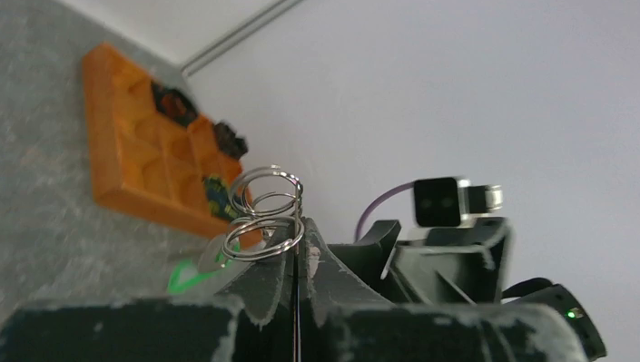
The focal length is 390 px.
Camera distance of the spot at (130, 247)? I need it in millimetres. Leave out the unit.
481
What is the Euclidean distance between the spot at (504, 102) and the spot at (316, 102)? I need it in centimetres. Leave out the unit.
38.0
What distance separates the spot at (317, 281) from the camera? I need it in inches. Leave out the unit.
3.4
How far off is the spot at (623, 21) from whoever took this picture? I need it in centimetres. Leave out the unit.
73.3
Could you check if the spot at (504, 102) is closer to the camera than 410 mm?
no
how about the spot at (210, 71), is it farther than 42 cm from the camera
yes
